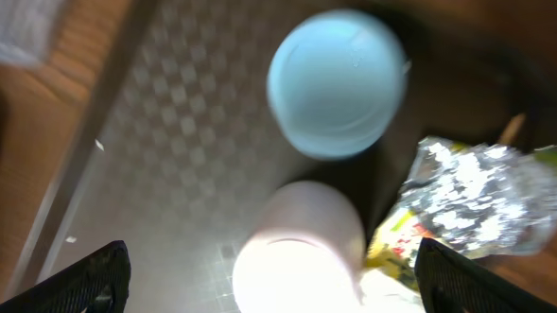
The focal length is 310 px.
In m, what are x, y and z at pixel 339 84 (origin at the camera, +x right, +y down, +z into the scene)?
(0.025, -0.030, 0.129)

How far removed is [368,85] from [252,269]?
94mm

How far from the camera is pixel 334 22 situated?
0.428 ft

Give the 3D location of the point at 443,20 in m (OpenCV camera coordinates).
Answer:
(0.109, -0.089, 0.201)

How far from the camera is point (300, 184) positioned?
0.210 m

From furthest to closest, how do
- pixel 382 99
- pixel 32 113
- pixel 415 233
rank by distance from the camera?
pixel 32 113
pixel 415 233
pixel 382 99

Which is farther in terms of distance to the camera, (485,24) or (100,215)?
(100,215)

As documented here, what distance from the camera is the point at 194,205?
0.233m

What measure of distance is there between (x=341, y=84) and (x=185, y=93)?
144 millimetres

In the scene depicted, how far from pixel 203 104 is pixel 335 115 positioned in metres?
0.131

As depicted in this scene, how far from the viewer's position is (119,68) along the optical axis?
0.793ft

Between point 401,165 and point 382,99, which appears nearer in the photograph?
point 382,99

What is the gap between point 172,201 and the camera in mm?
236

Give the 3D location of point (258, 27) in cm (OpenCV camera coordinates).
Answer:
(-1.4, -9.4, 22.2)

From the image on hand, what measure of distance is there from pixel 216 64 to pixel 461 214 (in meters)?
0.189

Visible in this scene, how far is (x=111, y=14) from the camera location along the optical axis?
24.3 cm

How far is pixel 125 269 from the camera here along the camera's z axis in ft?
0.308

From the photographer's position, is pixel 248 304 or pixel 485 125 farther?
pixel 485 125

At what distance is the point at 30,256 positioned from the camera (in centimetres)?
26.1

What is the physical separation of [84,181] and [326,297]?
0.724 ft

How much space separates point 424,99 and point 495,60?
0.160ft

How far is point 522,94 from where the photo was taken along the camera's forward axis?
0.635ft

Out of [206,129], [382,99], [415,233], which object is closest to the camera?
[382,99]
